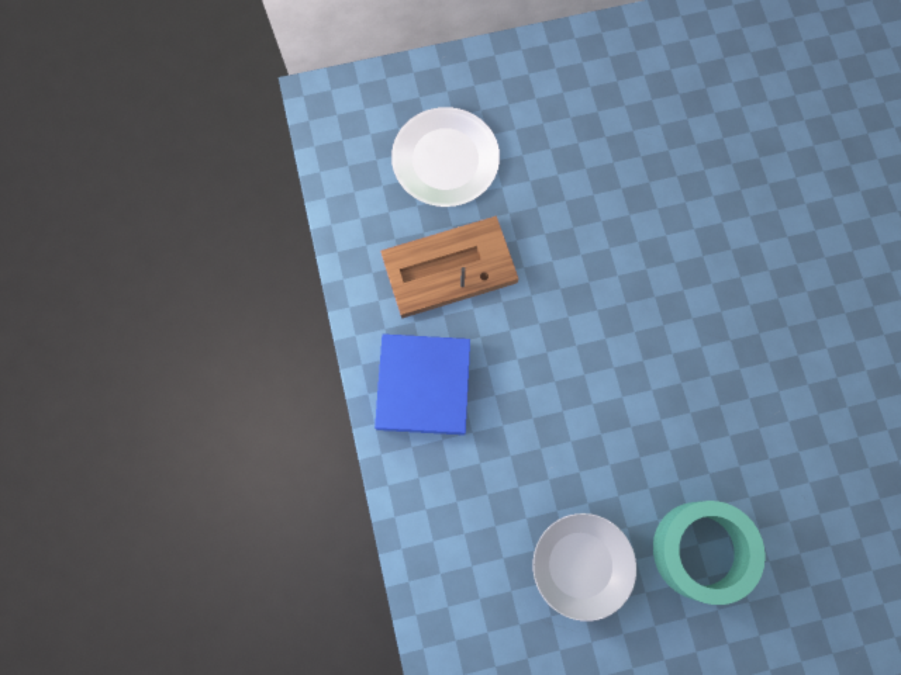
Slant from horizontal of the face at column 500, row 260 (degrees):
0°
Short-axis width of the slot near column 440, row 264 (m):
0.018 metres
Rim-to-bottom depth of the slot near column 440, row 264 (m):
0.011 metres
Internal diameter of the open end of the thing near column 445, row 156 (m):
0.128 metres
